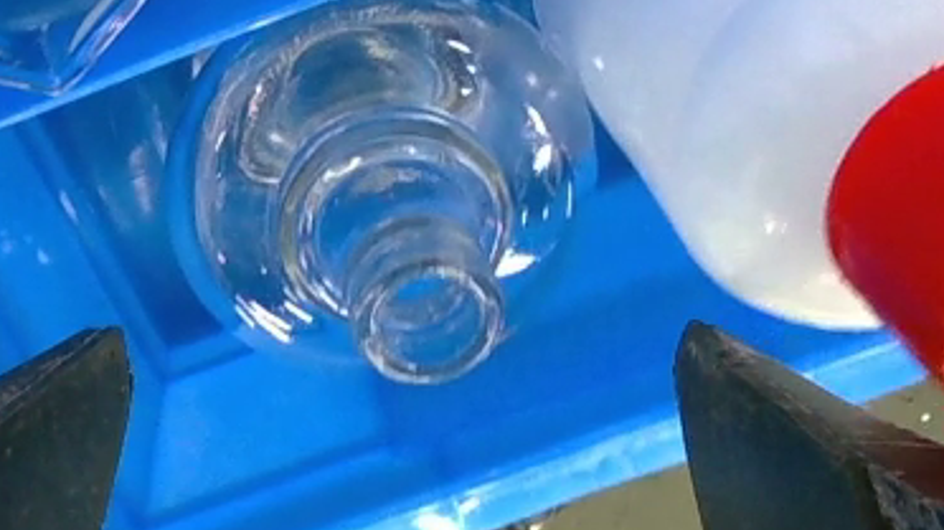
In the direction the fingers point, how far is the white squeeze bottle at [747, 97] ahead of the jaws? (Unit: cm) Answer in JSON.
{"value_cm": 1.5}
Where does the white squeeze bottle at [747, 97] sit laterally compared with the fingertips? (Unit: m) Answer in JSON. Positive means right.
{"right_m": 0.046}
